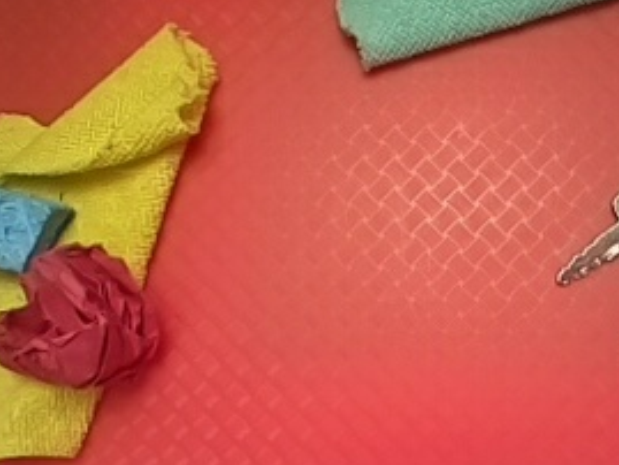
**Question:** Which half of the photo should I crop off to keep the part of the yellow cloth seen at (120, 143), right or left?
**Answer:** Right

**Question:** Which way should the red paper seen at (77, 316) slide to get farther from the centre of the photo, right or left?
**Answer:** Left

